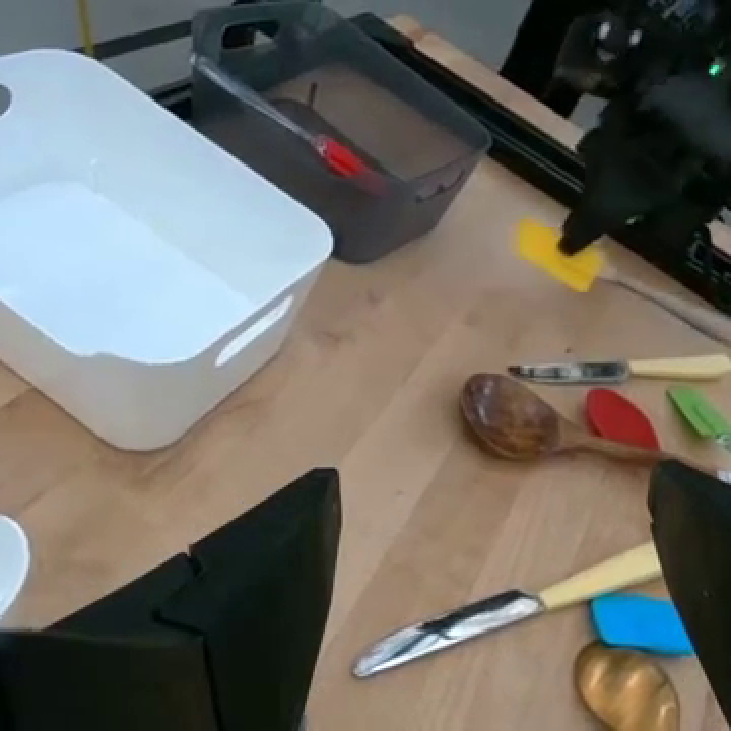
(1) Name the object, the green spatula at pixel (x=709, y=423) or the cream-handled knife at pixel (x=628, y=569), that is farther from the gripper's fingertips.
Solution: green spatula
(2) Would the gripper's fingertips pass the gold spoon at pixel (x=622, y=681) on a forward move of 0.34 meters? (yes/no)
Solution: yes
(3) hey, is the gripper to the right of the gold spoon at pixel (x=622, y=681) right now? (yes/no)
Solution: no
